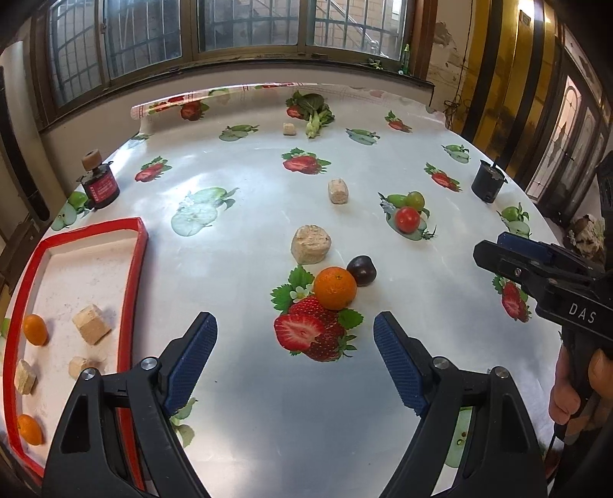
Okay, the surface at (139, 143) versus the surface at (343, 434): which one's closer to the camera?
The surface at (343, 434).
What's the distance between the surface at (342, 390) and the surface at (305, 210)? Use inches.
Roughly 7.9 inches.
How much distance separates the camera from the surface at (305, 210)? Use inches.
Roughly 11.0 inches.
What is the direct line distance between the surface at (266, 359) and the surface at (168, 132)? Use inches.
Roughly 21.5 inches.
